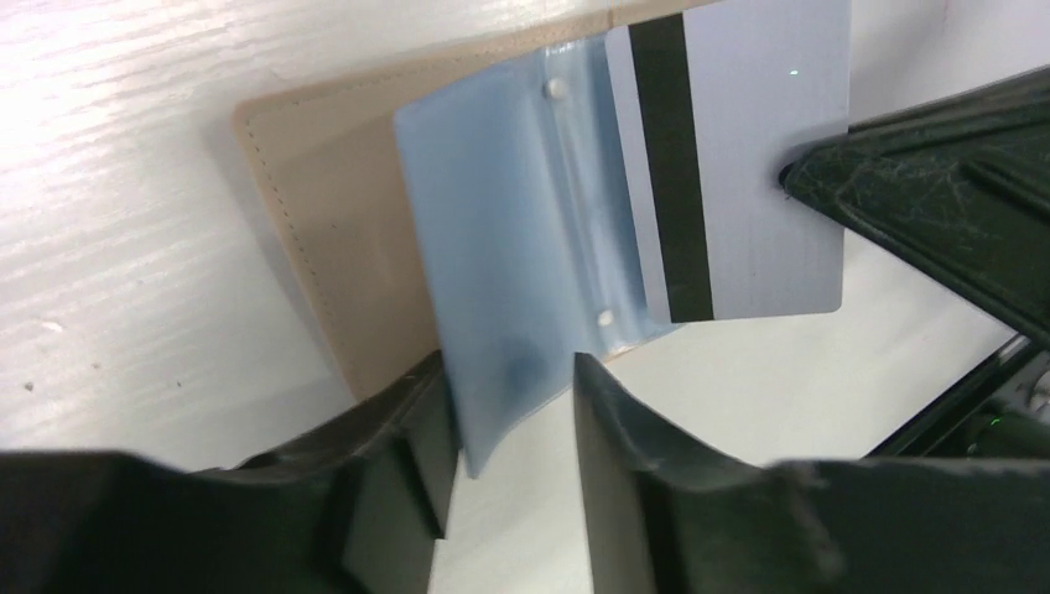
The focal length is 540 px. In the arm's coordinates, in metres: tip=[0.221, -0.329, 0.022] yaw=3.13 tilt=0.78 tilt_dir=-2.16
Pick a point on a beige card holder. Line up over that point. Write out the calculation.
Beige card holder: at (315, 133)
Going straight down, the gripper lands at: (510, 359)
Offset right in the picture ≈ -0.046 m
Offset up in the picture ≈ 0.059 m
Picture right, in the arm's axes = (cos(yaw), sin(yaw)) = (cos(3.13), sin(3.13)) = (-1.000, 0.012)
Picture up, in the arm's axes = (-sin(yaw), cos(yaw)) = (-0.012, -1.000)
Move = offset right × picture right + offset up × picture up = -0.046 × (-1.000, 0.012) + 0.059 × (-0.012, -1.000) = (0.045, -0.060) m
Target = tip + move = (0.221, -0.329) + (0.045, -0.060) = (0.266, -0.389) m
Distance to move = √(0.045² + (-0.060)²) = 0.075 m
Lined up before the move (within 0.02 m)? 0.075 ≥ 0.02, so no
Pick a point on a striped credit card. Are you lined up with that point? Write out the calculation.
Striped credit card: at (731, 71)
Going straight down, the gripper lands at: (510, 359)
Offset right in the picture ≈ 0.043 m
Offset up in the picture ≈ 0.075 m
Picture right, in the arm's axes = (cos(yaw), sin(yaw)) = (cos(3.13), sin(3.13)) = (-1.000, 0.012)
Picture up, in the arm's axes = (-sin(yaw), cos(yaw)) = (-0.012, -1.000)
Move = offset right × picture right + offset up × picture up = 0.043 × (-1.000, 0.012) + 0.075 × (-0.012, -1.000) = (-0.044, -0.074) m
Target = tip + move = (0.221, -0.329) + (-0.044, -0.074) = (0.177, -0.403) m
Distance to move = √((-0.044)² + (-0.074)²) = 0.086 m
Lined up (within 0.02 m)? 0.086 ≥ 0.02, so no
